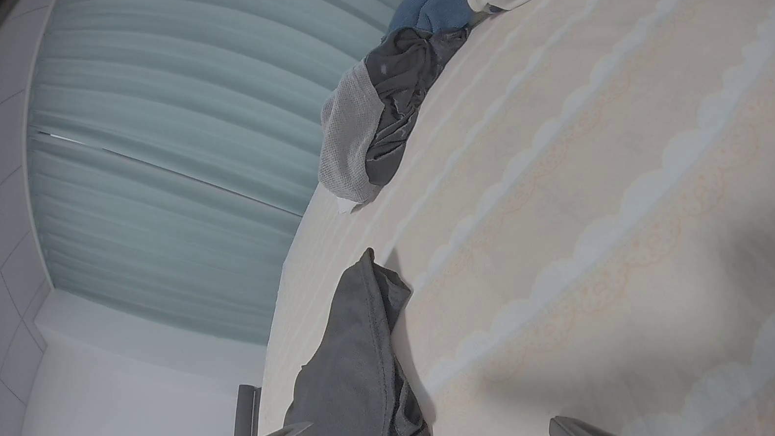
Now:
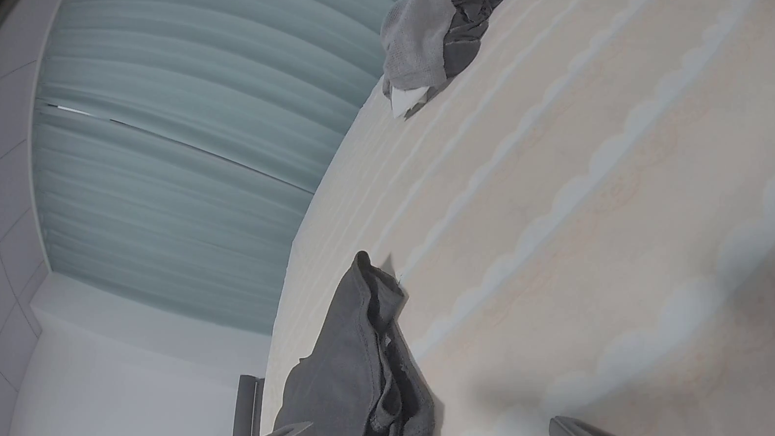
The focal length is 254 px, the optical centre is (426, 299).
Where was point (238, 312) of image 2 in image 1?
[236, 325]
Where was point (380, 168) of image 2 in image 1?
[332, 259]
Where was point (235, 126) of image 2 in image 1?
[223, 154]
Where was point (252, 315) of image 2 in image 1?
[248, 327]
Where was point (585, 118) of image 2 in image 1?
[413, 344]
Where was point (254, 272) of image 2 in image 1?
[249, 289]
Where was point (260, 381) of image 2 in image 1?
[258, 390]
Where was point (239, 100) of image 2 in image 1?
[226, 130]
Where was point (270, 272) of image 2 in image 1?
[264, 288]
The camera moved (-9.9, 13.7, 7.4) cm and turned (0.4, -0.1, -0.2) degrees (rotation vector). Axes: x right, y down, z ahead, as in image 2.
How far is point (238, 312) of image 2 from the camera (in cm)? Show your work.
Same point in image 1: (236, 325)
Lens distortion: too large to triangulate
Estimated depth ≈ 197.5 cm
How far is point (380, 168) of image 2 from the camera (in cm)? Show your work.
Same point in image 1: (332, 259)
Lens distortion: too large to triangulate
Estimated depth ≈ 37.2 cm
